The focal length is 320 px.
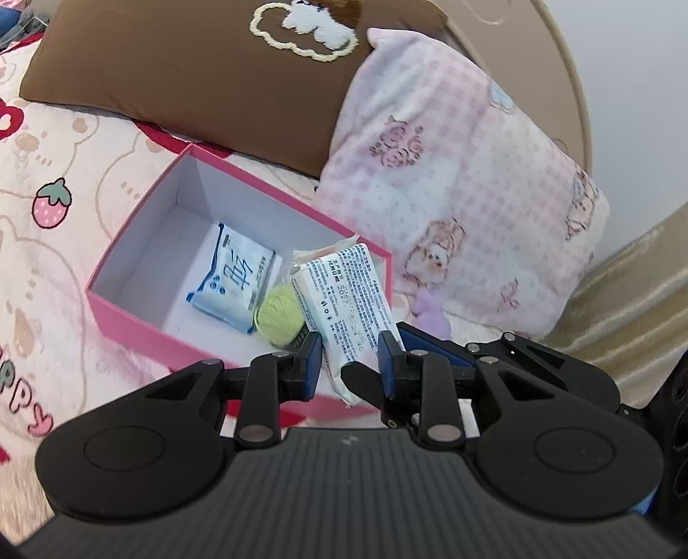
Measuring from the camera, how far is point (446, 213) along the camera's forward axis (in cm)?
48.0

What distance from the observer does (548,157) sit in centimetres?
47.1

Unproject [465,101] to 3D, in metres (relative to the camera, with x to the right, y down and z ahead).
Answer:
(0.172, -0.238, 0.396)

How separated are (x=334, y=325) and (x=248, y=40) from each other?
0.388 metres

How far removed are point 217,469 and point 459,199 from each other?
493mm

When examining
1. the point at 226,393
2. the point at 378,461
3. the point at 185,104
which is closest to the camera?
the point at 378,461

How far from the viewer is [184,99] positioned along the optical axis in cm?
36.3

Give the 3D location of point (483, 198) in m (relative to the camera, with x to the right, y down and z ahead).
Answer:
(0.225, -0.110, 0.486)

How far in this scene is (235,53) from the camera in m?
0.335

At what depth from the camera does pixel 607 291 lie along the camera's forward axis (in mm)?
796

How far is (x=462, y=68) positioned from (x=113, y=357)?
0.559 meters

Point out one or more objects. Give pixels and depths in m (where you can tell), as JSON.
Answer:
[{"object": "patterned bedspread", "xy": [52, 241]}, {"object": "open pink box", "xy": [129, 267], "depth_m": 0.282}, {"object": "pink checked pillow", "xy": [465, 207], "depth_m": 0.483}, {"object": "brown pillow", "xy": [194, 78], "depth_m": 0.342}, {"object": "blue-and-white tissue pack", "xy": [234, 275], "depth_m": 0.349}, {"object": "white printed packet", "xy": [344, 301], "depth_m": 0.156}]

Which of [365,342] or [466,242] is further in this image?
[466,242]

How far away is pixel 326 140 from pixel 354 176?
7.5 cm

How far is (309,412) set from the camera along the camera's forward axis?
324mm

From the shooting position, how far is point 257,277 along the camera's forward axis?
36.7 centimetres

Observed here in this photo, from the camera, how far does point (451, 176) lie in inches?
17.96
